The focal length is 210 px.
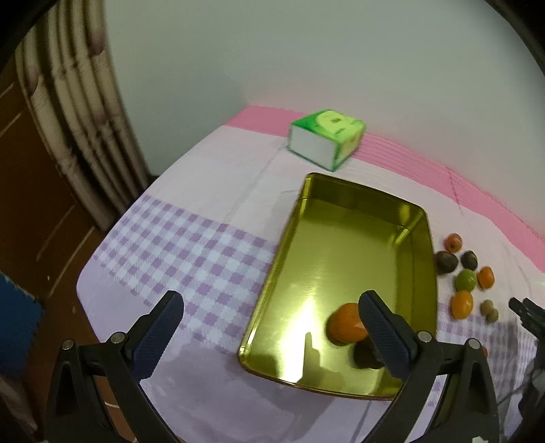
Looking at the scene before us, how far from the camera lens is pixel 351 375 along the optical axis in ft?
0.525

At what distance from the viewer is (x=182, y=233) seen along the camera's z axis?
256 mm

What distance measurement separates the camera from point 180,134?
2.267 ft

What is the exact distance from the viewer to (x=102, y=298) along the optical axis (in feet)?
0.631

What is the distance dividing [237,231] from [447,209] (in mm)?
387

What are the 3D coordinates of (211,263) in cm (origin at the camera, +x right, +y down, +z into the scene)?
(-6.8, 3.7, 23.2)

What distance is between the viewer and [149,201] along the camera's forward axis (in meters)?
0.288

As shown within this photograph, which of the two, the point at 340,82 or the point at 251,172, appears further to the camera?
the point at 340,82

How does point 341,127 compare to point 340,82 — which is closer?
point 341,127

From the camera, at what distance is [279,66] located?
399mm

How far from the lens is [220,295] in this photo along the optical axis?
0.685ft

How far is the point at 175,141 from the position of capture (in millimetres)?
729

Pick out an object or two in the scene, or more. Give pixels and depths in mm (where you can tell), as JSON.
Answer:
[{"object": "lilac checked tablecloth", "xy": [191, 245], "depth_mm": 245}, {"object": "gold tin tray", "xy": [293, 239]}, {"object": "dark fruit", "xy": [364, 354], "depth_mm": 171}, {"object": "green tissue box", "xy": [325, 138], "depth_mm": 302}]

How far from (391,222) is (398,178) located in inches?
5.16

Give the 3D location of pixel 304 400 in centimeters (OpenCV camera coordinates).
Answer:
(3.1, 15.9, 14.7)

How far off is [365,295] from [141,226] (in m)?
0.288

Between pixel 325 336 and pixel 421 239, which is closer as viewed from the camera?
pixel 325 336

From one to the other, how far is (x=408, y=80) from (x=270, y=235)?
0.455 metres
